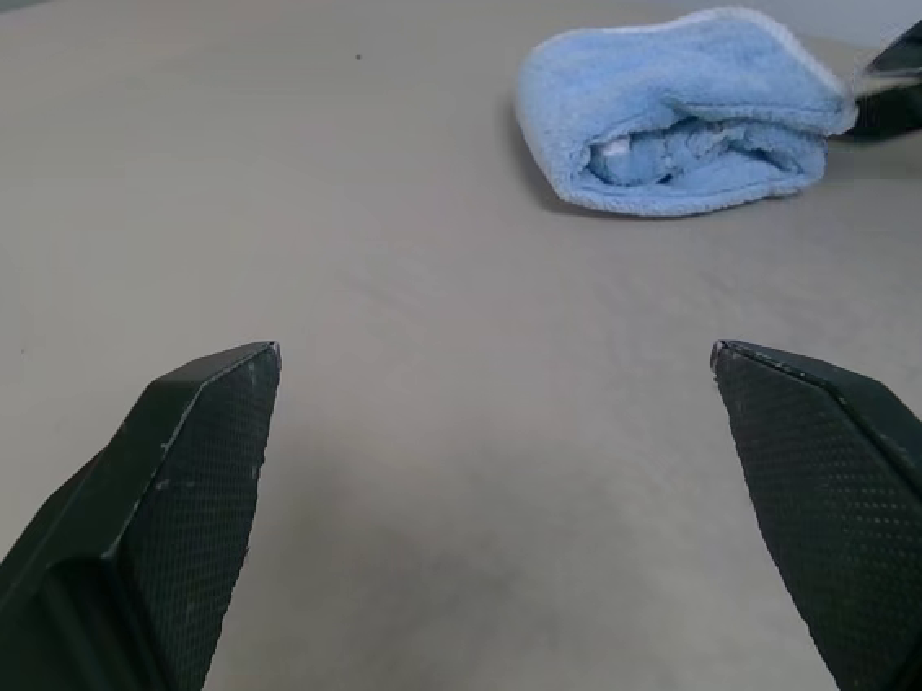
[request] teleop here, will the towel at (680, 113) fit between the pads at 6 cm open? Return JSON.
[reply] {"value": false}
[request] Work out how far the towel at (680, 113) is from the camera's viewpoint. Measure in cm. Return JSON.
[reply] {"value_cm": 29.0}
